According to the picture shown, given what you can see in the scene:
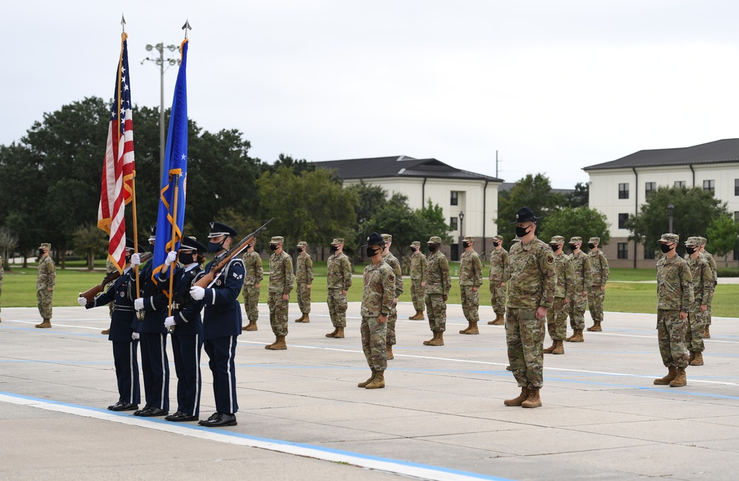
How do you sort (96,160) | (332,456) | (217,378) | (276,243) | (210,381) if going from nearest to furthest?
(332,456) → (217,378) → (210,381) → (276,243) → (96,160)

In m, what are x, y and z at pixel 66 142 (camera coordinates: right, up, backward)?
(-24.49, 7.95, -79.31)

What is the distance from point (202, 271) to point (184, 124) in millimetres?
1681

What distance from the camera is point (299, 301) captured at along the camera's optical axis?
25812mm

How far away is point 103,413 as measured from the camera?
34.1 feet

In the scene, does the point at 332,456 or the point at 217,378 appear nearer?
the point at 332,456

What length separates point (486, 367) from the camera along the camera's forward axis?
1538 cm

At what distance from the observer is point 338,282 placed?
21828 mm

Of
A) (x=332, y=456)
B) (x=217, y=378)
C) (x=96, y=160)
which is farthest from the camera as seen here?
(x=96, y=160)

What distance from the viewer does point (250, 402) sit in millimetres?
11273

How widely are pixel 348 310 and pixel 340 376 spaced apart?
54.8ft

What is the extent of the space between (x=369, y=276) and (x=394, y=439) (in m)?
4.78

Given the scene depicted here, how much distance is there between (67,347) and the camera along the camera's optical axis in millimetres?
18406

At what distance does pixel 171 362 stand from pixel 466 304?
940 centimetres

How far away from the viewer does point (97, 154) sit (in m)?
76.1

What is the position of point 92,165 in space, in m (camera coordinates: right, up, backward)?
(-21.46, 5.84, -76.00)

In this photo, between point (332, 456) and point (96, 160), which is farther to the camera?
point (96, 160)

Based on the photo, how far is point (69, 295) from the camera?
3900 cm

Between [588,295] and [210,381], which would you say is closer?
[210,381]

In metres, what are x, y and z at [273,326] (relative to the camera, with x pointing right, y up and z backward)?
(-1.79, -1.61, -18.38)

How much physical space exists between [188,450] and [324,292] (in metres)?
33.7

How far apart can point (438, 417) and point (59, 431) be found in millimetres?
3792

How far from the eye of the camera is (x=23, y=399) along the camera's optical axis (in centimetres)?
1133
